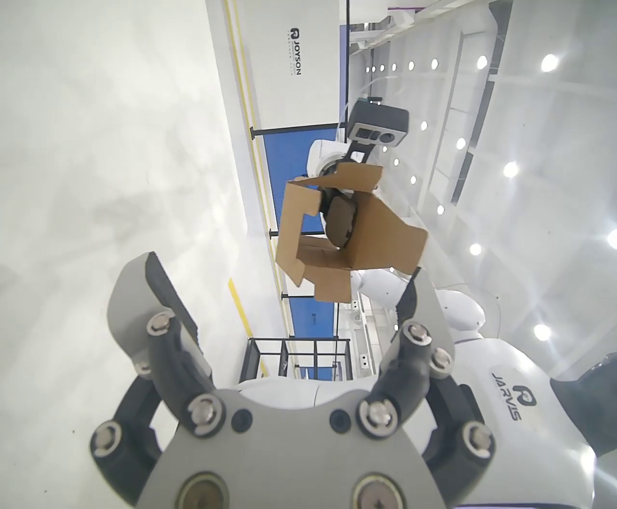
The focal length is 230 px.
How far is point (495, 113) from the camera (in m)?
3.637
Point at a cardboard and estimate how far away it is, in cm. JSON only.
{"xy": [382, 241], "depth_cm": 19.9}
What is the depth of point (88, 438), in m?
0.187
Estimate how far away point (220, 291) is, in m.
0.504
